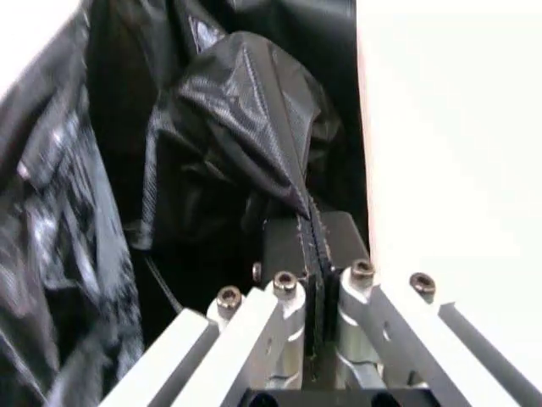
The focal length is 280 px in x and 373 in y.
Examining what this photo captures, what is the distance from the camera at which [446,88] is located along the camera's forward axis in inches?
7.71

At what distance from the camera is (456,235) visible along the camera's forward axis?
0.217 metres

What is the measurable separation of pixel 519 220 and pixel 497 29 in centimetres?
10.7

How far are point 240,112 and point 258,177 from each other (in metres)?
0.023

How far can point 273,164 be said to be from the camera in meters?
0.118

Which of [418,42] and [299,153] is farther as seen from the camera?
[418,42]

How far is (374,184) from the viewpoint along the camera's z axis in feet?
0.734

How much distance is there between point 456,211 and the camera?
0.214 meters

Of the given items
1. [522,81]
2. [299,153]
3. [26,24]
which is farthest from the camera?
[26,24]

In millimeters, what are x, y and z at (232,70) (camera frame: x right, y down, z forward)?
(-17, -47, 128)

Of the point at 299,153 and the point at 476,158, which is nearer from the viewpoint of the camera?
the point at 299,153

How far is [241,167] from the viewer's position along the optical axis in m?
0.127

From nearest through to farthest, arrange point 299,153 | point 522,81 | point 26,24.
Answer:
point 299,153 < point 522,81 < point 26,24

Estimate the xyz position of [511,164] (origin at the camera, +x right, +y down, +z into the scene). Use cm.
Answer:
(17.8, -2.2, 19.8)

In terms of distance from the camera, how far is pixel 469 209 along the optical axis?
0.211 m

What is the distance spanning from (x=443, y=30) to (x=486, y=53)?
1.23 inches

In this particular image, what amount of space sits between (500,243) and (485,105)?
0.082 metres

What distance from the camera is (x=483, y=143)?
0.651 ft

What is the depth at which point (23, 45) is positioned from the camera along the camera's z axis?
0.861ft

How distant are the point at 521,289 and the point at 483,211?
0.059 m

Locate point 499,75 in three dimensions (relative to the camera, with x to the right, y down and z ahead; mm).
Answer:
(160, -67, 187)

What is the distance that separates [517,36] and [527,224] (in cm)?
10.2
